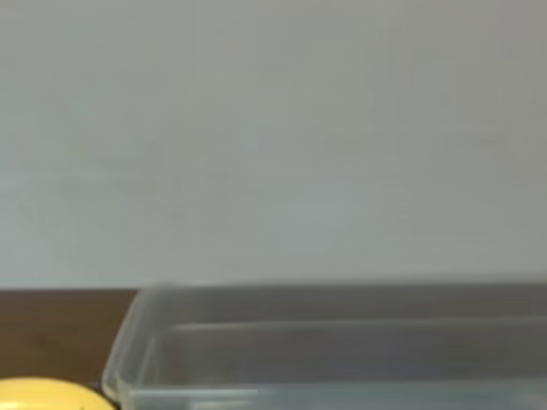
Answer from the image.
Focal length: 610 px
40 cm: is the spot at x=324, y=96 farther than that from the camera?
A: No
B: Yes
B: Yes
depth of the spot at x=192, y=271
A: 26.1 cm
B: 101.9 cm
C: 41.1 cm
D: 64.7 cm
D: 64.7 cm
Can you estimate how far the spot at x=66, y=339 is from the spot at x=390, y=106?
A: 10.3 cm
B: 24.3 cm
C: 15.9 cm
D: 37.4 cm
D: 37.4 cm
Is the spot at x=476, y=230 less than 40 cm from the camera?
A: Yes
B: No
B: No
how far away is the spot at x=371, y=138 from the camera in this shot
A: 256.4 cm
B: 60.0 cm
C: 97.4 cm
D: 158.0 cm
B: 60.0 cm
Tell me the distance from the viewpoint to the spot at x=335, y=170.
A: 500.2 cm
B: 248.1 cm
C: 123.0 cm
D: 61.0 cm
D: 61.0 cm
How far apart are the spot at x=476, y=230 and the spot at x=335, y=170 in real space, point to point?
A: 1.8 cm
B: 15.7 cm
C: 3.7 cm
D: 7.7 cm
B: 15.7 cm
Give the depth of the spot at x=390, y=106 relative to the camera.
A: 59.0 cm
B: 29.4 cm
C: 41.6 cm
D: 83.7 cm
A: 59.0 cm
